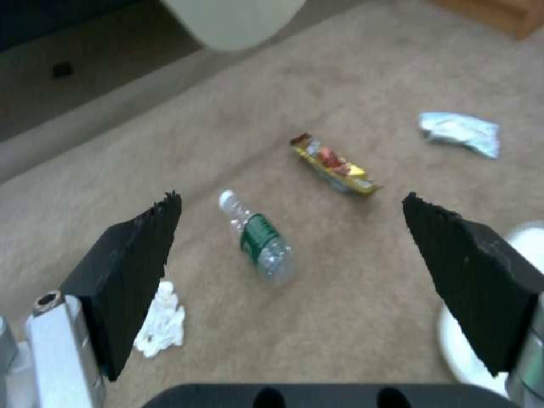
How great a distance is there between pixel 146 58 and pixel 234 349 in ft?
2.360

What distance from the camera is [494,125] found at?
60.7cm

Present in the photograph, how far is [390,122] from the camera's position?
2.113 feet

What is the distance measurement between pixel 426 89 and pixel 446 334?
1.646ft

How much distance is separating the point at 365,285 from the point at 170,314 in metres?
0.316

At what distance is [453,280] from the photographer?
9.5cm

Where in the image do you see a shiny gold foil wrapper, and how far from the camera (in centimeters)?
(334, 165), 56.1 centimeters

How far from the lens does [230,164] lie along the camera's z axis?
0.619 meters

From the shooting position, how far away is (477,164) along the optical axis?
556 mm

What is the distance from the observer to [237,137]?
26.05 inches

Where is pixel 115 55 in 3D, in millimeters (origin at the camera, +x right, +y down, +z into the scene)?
(-450, -320, 772)

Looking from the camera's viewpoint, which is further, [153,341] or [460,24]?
[460,24]

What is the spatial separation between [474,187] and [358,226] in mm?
239

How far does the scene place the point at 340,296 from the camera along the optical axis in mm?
440

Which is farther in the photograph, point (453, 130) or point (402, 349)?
point (453, 130)

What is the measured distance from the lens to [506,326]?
7.4 centimetres

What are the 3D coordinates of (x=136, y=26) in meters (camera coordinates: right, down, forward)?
(-0.390, -0.380, 0.772)
